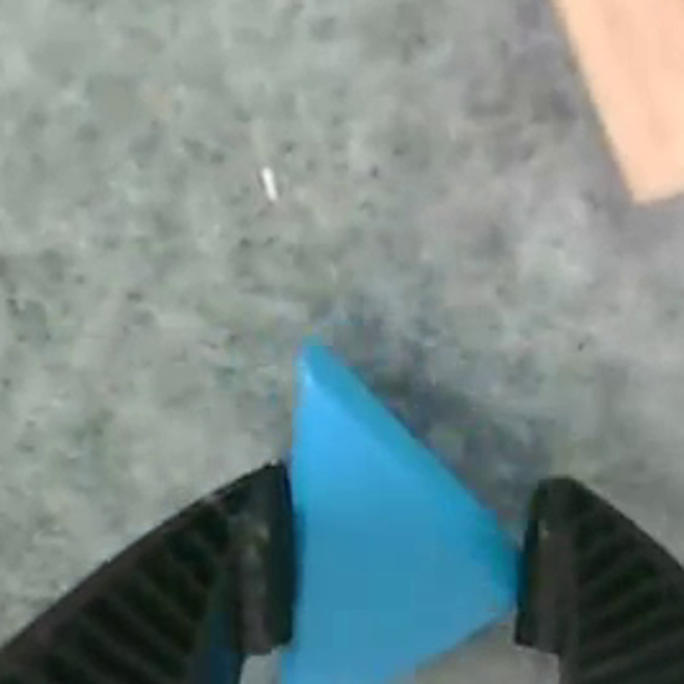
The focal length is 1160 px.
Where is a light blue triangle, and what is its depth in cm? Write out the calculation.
Position in the image: (370, 559)
Endpoints: (295, 545), (518, 557)
Apparent span = √((518 − 295)² + (557 − 545)²) = 223 px
Physical span ≈ 2.1 cm
Distance = focal length × physical span / apparent span = 1160 × 2.1 / 223 = 10.9 cm
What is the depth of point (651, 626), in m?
0.099
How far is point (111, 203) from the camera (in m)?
0.108
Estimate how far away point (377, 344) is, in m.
0.114
